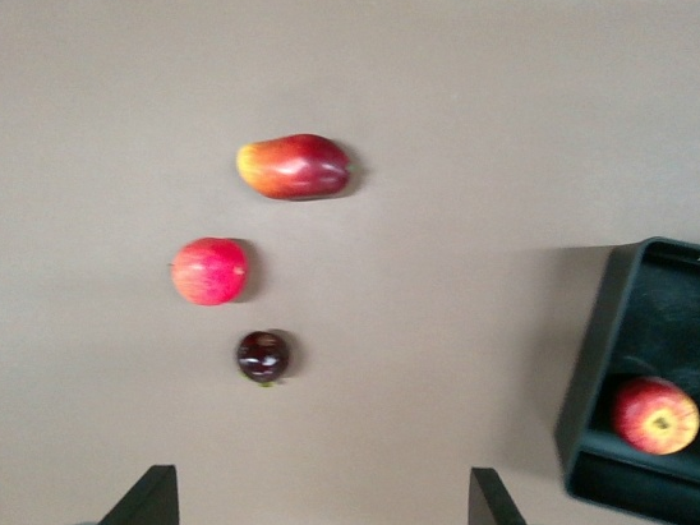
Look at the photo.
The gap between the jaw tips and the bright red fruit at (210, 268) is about 39.3 cm.
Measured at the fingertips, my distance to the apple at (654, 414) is 41.2 cm.
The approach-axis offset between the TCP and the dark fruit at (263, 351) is 37.4 cm.
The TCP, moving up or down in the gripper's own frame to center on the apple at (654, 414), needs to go 6.4 cm down.
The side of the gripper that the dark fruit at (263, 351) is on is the left.
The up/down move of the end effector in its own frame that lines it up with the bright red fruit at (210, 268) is 6.9 cm up.
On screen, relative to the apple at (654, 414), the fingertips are lower.
